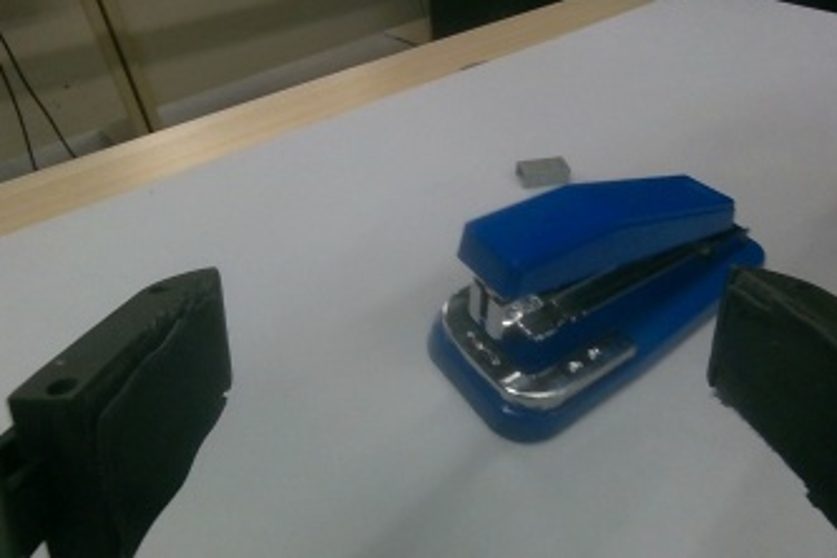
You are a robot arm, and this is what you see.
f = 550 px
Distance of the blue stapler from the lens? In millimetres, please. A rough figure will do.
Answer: 161 mm.
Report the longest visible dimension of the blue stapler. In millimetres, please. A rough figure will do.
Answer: 117 mm.
